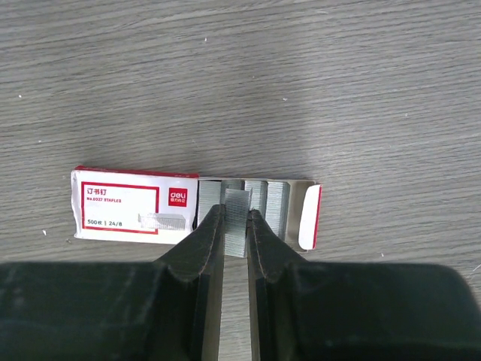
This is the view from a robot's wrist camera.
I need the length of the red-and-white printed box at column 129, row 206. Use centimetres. Maybe 6.6 centimeters.
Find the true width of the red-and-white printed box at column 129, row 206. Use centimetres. I'd say 3.9 centimeters.
